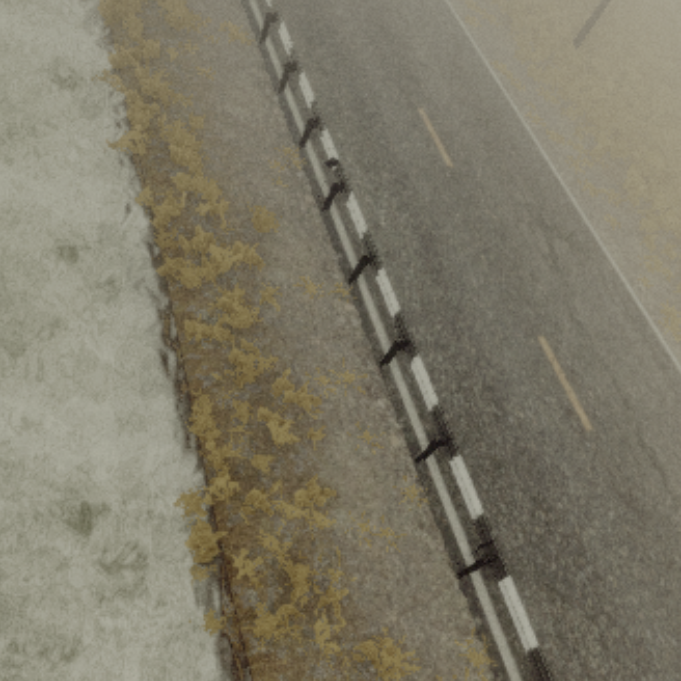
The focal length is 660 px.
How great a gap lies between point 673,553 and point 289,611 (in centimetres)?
723

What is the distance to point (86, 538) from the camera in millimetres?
9758

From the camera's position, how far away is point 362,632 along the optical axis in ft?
31.8

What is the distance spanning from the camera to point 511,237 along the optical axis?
15.8 meters

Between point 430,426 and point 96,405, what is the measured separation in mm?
5744

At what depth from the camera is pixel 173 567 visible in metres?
9.84

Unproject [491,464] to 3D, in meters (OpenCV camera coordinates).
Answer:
(2.70, 2.20, 11.85)

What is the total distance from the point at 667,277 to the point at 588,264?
108 inches

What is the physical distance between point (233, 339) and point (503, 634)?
644 cm

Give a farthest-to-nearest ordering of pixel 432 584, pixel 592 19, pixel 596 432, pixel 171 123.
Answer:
pixel 592 19, pixel 171 123, pixel 596 432, pixel 432 584

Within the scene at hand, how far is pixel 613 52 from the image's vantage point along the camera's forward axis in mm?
24518

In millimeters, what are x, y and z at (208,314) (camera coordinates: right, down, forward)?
(-2384, -478, 12079)

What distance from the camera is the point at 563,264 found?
624 inches

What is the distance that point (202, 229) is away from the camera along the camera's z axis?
13175 mm

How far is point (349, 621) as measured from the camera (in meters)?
9.70

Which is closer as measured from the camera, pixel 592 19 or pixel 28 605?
pixel 28 605

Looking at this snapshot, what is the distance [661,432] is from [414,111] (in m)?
10.0

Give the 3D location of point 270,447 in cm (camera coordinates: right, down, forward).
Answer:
(-113, 175, 1092)

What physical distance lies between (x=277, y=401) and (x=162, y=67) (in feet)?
30.0

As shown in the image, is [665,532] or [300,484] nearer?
[300,484]

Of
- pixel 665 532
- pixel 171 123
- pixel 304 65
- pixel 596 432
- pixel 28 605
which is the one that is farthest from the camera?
pixel 304 65

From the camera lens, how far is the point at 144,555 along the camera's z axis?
388 inches

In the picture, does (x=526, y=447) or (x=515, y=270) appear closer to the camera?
(x=526, y=447)
